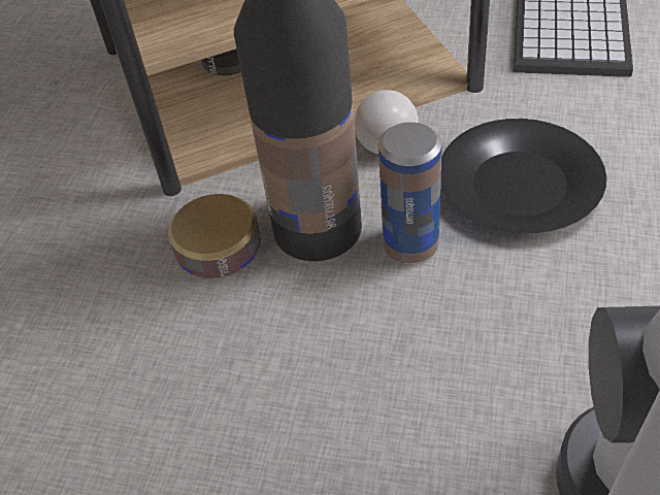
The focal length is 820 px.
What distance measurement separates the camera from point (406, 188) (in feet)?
2.272

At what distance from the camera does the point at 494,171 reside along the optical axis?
837 mm

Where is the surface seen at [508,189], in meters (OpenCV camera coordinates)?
(0.178, -0.058, 0.819)

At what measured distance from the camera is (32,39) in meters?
1.071

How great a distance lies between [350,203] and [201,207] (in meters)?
0.149

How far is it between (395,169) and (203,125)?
312mm

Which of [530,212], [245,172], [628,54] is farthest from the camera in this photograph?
[628,54]

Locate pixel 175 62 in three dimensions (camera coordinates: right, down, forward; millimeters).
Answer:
(-142, -171, 760)

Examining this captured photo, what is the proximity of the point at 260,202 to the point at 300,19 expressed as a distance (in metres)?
0.274

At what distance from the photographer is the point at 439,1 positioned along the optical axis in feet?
3.451

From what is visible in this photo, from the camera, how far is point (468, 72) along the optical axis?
2.993 feet

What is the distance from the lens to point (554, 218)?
0.779 metres

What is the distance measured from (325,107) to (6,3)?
0.692 m

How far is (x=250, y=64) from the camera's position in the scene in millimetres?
627

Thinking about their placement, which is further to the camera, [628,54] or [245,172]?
[628,54]

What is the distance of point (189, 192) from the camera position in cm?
86.0

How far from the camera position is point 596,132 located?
869 millimetres

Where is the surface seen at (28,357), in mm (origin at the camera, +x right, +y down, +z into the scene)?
(-270, 98, 737)

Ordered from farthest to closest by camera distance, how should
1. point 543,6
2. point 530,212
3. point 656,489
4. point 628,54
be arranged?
point 543,6, point 628,54, point 530,212, point 656,489

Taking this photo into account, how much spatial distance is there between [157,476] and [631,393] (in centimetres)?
37.3

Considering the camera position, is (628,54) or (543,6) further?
(543,6)

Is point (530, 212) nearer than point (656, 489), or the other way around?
point (656, 489)

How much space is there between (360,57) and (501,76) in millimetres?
166
